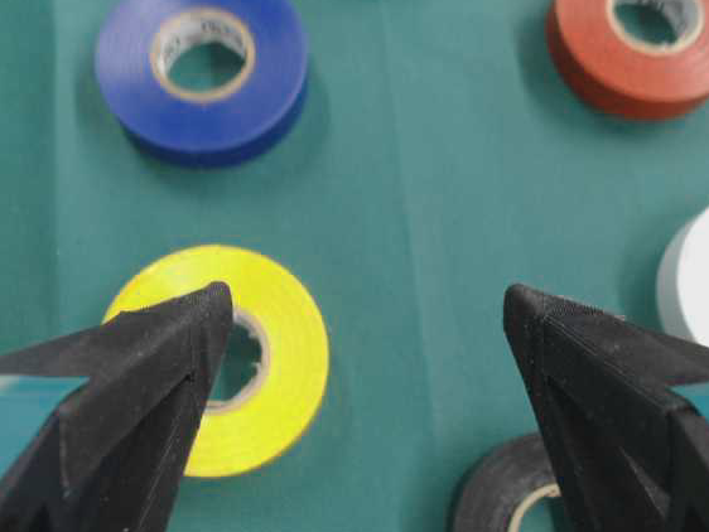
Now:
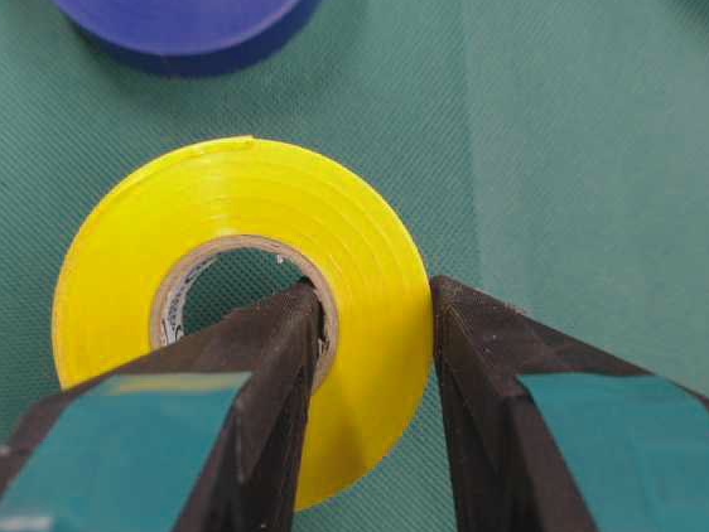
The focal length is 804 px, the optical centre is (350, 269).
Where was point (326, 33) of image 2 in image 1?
[303, 139]
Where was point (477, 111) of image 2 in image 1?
[409, 190]
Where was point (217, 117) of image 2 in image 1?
[227, 196]
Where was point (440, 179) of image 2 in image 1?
[384, 236]
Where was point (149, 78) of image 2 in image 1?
[180, 170]
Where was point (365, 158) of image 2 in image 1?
[330, 222]
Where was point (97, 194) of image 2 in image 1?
[143, 249]
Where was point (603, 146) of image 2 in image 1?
[498, 213]
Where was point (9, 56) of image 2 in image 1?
[84, 155]
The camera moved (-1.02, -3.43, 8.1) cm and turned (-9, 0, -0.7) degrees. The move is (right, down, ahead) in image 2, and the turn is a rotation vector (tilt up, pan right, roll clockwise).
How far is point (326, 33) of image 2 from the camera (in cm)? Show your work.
Same point in image 1: (303, 139)
Lens distortion: small
Without the rotation = (303, 139) rotated by (9, 0, 0.7) degrees = (304, 4)
Shift in y = 4 − 33 = -29 px
Pixels from centre = 4 − 269 = -265 px
Depth = (focal length × move down − pixels from centre × move ahead) ÷ shift = (804 × (-3.43) − (-265) × 8.1) ÷ (-29) = (-2757.72 − (-2146.5)) ÷ (-29) = -611.22 ÷ (-29) = 21.1 cm
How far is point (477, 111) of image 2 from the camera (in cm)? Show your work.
Same point in image 1: (409, 190)
Lens distortion: small
Without the rotation = (409, 190) rotated by (9, 0, 0.7) degrees = (412, 60)
Shift in x = 412 − 477 = -65 px
Pixels from centre = 412 − 350 = 62 px
Depth = (focal length × move right − pixels from centre × move ahead) ÷ shift = (804 × (-1.02) − 62 × 8.1) ÷ (-65) = (-820.08 − 502.2) ÷ (-65) = -1322.28 ÷ (-65) = 20.3 cm
